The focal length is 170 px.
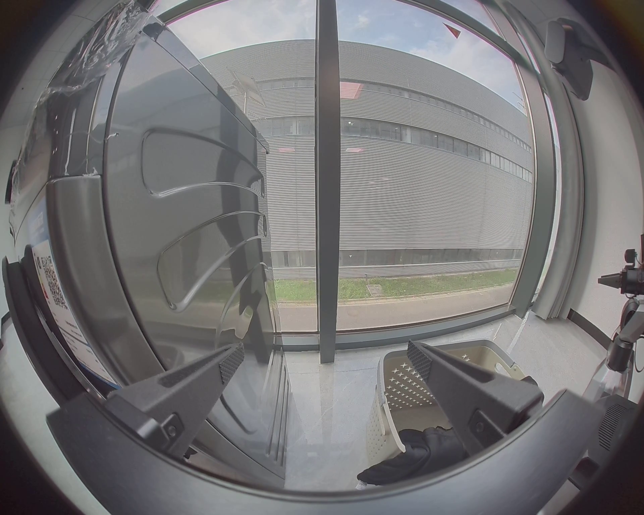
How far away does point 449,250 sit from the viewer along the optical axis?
815mm

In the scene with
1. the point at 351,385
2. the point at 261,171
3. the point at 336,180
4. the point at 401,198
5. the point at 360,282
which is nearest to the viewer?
the point at 261,171

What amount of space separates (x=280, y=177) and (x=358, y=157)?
1.109 ft

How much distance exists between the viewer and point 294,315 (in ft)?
2.82

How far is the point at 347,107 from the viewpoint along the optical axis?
59.4cm

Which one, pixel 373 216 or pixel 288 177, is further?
pixel 373 216

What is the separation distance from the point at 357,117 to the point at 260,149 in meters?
0.57

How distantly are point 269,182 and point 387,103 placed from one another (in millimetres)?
637

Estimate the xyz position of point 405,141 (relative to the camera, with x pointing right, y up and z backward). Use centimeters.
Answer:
(37.4, 52.0, -64.8)

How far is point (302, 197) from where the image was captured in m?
0.69

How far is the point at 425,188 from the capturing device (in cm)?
71.4

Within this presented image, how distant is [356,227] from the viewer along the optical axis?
29.82 inches

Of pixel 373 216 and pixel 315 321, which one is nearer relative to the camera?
pixel 373 216

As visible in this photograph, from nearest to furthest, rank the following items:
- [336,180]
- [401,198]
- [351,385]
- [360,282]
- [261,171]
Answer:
1. [261,171]
2. [336,180]
3. [351,385]
4. [401,198]
5. [360,282]

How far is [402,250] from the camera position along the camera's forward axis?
801 mm

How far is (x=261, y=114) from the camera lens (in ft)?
1.91

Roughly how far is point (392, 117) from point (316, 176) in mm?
477

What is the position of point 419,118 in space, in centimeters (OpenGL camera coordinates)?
(45.6, 64.9, -61.0)

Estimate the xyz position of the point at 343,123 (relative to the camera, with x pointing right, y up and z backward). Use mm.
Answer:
(91, 563, -615)

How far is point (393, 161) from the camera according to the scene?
675mm

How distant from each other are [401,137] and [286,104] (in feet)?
1.71

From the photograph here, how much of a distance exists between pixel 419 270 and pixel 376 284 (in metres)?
0.25
